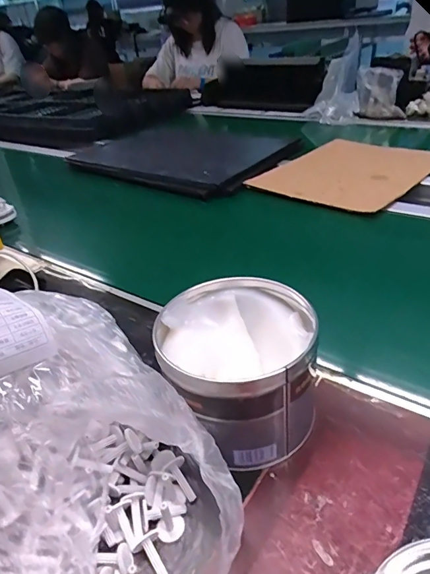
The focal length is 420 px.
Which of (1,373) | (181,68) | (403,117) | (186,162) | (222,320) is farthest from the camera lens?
(181,68)

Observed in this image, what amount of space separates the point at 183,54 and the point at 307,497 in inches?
79.69

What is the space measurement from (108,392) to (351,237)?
0.596 metres

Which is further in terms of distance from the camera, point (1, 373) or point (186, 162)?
point (186, 162)

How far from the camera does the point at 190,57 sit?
1911mm

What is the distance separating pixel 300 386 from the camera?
30.3cm

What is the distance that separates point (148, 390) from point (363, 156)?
84.1 cm

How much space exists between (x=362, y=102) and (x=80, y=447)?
4.114 ft

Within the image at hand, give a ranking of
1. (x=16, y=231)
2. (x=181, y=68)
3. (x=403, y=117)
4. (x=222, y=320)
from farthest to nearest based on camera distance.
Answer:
(x=181, y=68) > (x=403, y=117) > (x=16, y=231) > (x=222, y=320)

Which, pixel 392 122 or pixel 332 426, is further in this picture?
pixel 392 122

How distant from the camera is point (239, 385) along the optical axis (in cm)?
28.7

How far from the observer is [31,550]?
0.873 ft

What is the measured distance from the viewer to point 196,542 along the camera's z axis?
0.288 m

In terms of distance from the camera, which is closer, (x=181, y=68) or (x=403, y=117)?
(x=403, y=117)

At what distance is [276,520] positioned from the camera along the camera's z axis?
0.298 metres

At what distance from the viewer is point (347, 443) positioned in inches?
13.50

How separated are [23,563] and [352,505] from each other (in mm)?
224

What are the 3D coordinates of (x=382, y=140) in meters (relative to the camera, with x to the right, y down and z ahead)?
(0.508, -0.442, 1.259)

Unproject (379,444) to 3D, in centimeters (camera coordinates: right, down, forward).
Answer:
(13.4, 12.8, 33.9)

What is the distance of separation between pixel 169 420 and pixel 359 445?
166mm

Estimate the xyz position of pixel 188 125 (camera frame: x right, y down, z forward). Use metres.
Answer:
(-0.095, -0.573, 1.473)

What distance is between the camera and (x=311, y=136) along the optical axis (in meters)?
1.328

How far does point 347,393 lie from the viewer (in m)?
0.382
